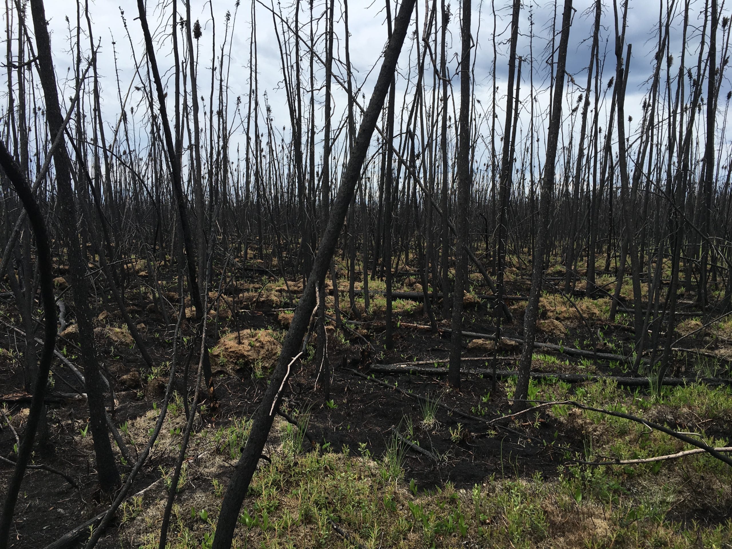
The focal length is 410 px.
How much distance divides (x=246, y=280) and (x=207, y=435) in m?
5.65

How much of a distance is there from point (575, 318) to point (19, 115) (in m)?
6.61

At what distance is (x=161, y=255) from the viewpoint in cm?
856

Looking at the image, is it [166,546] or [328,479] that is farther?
[328,479]

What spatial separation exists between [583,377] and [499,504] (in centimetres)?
215

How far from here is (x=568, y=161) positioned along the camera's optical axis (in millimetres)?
8781

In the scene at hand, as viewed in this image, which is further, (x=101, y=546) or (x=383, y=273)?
(x=383, y=273)

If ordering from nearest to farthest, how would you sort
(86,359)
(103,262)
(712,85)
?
(86,359)
(103,262)
(712,85)

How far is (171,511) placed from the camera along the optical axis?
234 centimetres

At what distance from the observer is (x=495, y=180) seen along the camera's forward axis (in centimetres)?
702

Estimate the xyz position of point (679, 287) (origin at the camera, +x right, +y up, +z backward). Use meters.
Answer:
(6.15, -0.25, -8.12)

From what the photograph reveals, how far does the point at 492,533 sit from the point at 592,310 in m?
5.10

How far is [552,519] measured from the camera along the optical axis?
2.16m

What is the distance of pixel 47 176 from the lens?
15.8ft

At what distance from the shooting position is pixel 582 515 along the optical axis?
2162 millimetres

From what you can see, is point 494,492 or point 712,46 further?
point 712,46

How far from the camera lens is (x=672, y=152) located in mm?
4160

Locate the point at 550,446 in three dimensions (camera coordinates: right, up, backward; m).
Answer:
(1.22, -1.14, -2.74)

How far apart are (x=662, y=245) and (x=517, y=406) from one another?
1.86 meters

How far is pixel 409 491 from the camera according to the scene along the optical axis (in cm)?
253

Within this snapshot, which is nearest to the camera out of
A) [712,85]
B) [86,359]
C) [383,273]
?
[86,359]

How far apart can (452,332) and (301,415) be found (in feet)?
4.93

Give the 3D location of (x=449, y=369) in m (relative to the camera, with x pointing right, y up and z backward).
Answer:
(0.79, -0.90, -3.91)
